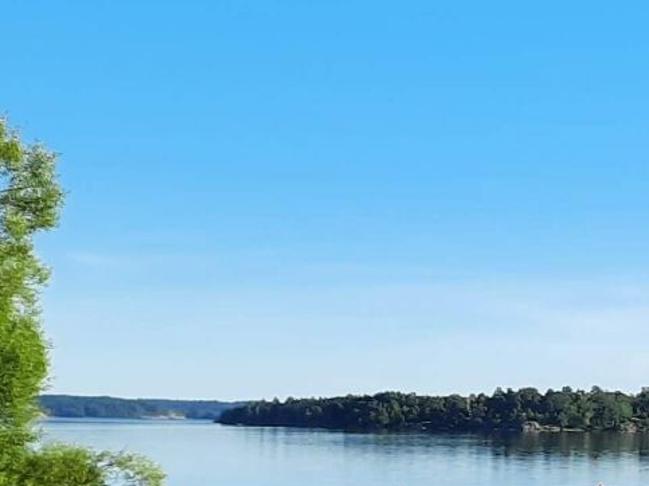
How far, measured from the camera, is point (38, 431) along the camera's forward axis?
4007cm

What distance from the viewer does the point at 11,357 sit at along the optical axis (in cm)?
3597

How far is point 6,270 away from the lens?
122 ft

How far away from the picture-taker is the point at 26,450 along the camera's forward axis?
128ft

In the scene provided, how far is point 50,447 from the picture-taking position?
133 ft

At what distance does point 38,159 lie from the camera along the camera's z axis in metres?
38.3

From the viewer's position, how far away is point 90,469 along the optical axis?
39.6 meters

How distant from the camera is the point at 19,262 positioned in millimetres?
37601
